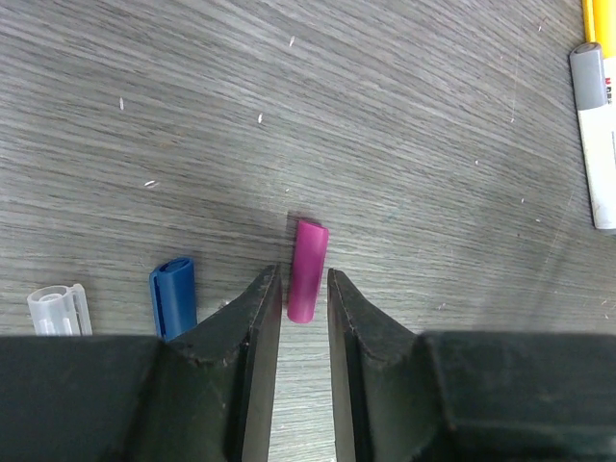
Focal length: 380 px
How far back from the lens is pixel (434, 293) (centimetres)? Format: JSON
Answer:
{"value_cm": 19.6}
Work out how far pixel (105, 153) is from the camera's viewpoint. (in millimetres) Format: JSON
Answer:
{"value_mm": 113}
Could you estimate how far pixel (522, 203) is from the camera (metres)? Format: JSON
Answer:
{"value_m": 0.203}
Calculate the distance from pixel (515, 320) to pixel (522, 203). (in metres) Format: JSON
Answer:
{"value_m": 0.080}
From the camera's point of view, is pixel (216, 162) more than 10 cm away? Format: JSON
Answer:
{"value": true}
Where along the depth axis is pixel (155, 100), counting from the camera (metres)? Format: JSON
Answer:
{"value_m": 0.115}
